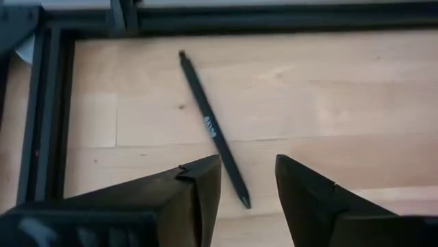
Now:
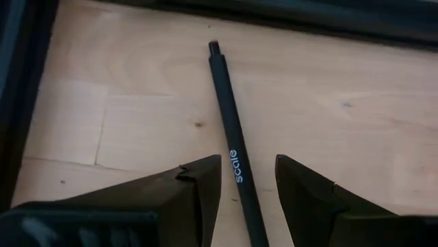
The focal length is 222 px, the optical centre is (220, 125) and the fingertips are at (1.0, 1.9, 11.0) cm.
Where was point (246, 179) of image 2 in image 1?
[218, 135]
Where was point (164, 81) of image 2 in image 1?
[153, 83]
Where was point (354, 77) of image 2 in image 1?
[281, 57]
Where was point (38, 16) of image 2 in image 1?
[64, 58]
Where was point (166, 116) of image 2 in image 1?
[158, 106]
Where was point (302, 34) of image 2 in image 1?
[240, 36]
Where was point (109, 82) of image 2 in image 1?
[116, 90]
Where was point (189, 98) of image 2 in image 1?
[171, 91]
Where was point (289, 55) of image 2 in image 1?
[233, 51]
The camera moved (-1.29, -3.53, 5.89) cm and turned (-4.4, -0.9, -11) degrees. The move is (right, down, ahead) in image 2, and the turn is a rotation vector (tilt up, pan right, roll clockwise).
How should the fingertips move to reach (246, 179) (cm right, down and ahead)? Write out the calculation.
Same point in image 1: (218, 135)
Lens distortion: small
With the camera's turn undone = (218, 135) rotated by (4.4, 0.9, 11) degrees = (221, 118)
Parallax in y = 118 − 179 = -61 px
Pixels from centre = 118 − 125 = -7 px
Depth = (focal length × move down − pixels from centre × move ahead) / parallax = (222 × (-3.53) − (-7) × 5.89) / (-61) = (-783.66 − (-41.23)) / (-61) = -742.43 / (-61) = 12.2 cm
Right of the camera = (x − centre x) × depth / focal length = (246 − 220) × 12.2 / 222 = 1.4 cm
Down from the camera = (y − centre y) × depth / focal length = (179 − 125) × 12.2 / 222 = 3.0 cm
From the fingertips = (right, down, depth) − fingertips = (1.4, 3.0, 12.2) − (1.0, 1.9, 11.0) = (0.4, 1.1, 1.2) cm
Between the fingers? maybe
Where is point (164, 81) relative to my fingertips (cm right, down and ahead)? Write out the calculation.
Same point in image 1: (153, 83)
Lens distortion: small
With the camera's turn undone = (153, 83) rotated by (4.4, 0.9, 11) degrees = (166, 53)
Parallax in y = 53 − 81 = -28 px
Pixels from centre = 53 − 125 = -72 px
Depth = (focal length × move down − pixels from centre × move ahead) / parallax = (222 × (-3.53) − (-72) × 5.89) / (-28) = (-783.66 − (-424.08)) / (-28) = -359.58 / (-28) = 12.8 cm
Right of the camera = (x − centre x) × depth / focal length = (164 − 220) × 12.8 / 222 = -3.2 cm
Down from the camera = (y − centre y) × depth / focal length = (81 − 125) × 12.8 / 222 = -2.5 cm
From the fingertips = (right, down, depth) − fingertips = (-3.2, -2.5, 12.8) − (1.0, 1.9, 11.0) = (-4.2, -4.4, 1.8) cm
Between the fingers? no
